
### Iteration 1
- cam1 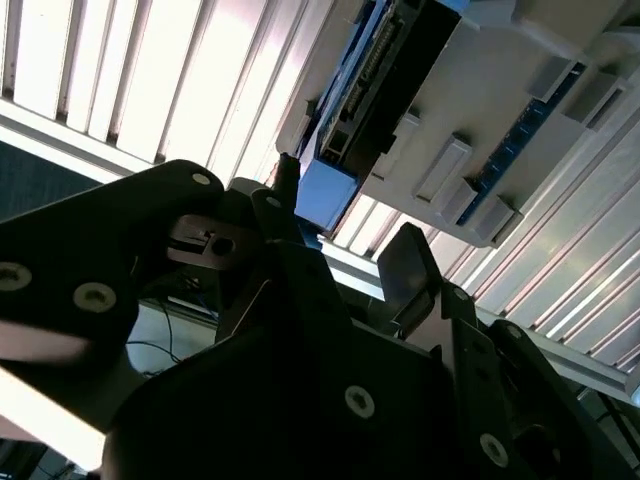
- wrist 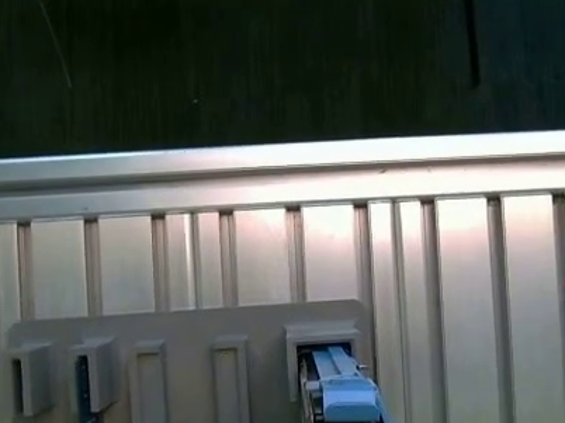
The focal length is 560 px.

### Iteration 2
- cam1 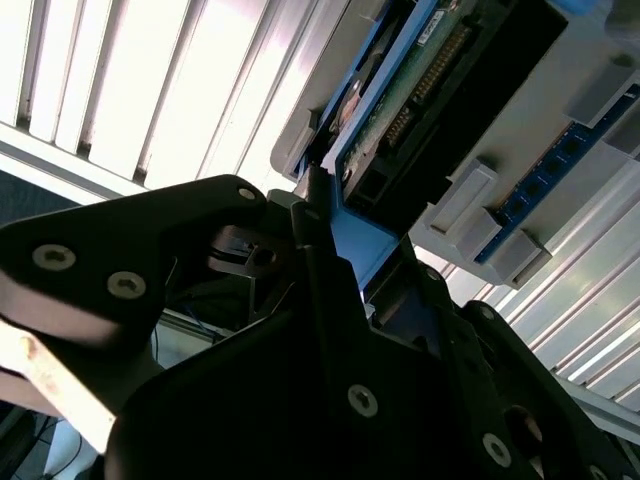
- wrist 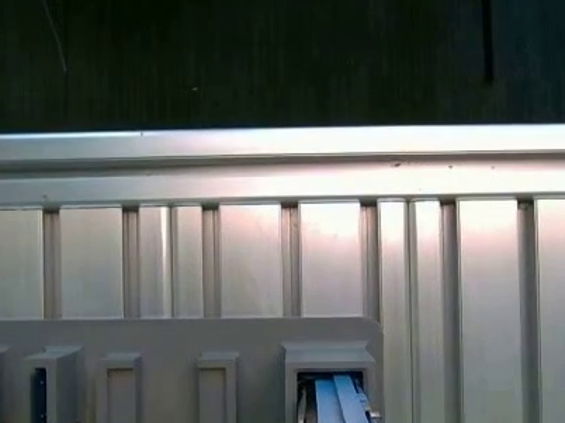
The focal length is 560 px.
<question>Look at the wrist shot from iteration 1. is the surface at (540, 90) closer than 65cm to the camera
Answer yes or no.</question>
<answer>No.</answer>
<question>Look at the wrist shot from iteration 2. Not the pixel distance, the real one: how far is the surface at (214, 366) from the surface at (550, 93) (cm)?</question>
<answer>108.2cm.</answer>
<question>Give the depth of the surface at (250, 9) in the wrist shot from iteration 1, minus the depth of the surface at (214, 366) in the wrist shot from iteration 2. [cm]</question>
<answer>94.5cm.</answer>
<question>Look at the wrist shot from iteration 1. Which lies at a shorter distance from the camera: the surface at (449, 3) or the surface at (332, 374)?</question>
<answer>The surface at (332, 374).</answer>
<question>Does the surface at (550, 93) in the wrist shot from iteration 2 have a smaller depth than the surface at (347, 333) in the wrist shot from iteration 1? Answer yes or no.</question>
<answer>No.</answer>
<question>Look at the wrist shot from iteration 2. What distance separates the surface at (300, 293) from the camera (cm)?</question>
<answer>27.4cm.</answer>
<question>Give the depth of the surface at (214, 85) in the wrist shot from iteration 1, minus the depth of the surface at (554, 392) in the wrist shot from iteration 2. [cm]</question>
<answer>92.0cm.</answer>
